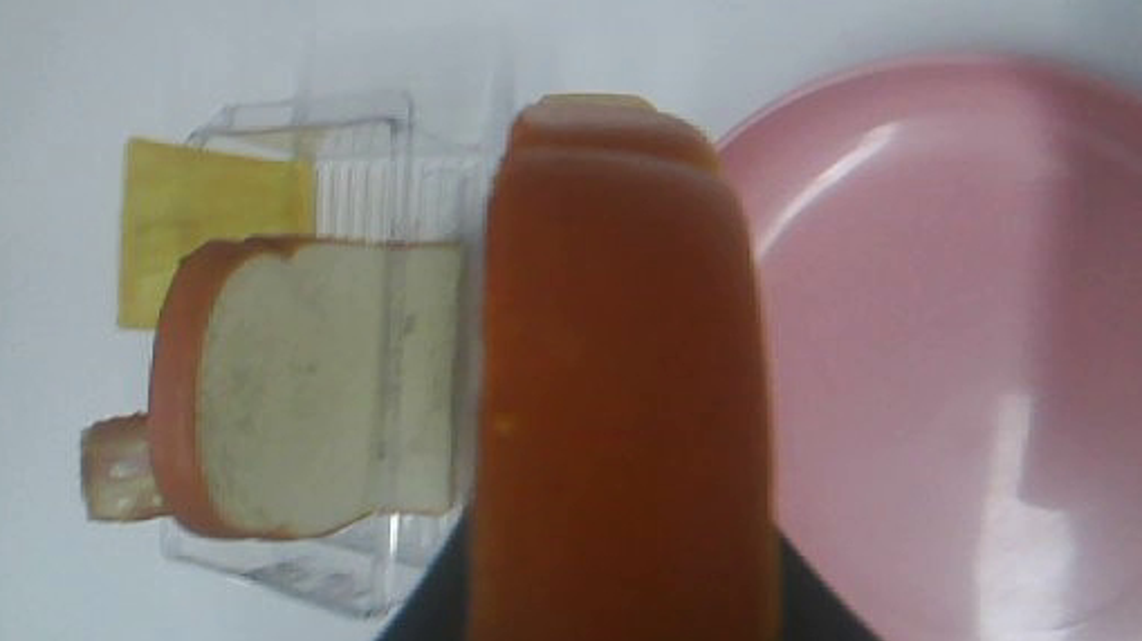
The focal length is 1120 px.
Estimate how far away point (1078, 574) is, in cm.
30.0
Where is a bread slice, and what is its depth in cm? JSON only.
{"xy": [622, 624], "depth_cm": 7.2}
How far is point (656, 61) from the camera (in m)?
0.402
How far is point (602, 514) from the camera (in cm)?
7.3
